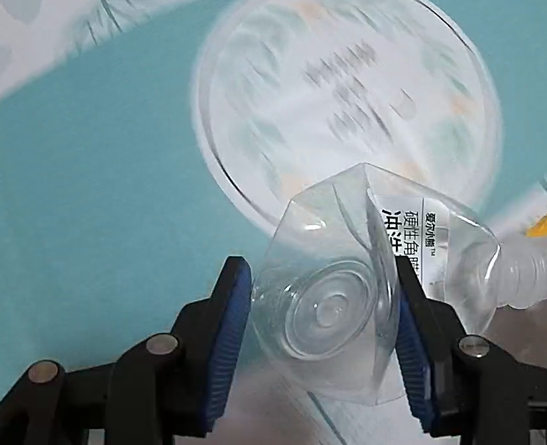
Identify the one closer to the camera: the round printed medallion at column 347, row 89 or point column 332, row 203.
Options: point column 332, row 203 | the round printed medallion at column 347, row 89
point column 332, row 203
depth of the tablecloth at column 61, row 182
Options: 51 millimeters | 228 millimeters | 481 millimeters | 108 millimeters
228 millimeters
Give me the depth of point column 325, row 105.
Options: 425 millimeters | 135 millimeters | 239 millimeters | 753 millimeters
239 millimeters
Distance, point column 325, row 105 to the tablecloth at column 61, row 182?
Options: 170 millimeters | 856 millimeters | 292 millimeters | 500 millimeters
170 millimeters
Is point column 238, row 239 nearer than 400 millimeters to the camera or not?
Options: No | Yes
Yes
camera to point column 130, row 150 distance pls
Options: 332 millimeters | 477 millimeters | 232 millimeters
232 millimeters
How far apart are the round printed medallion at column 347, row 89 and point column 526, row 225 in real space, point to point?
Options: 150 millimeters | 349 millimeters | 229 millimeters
150 millimeters
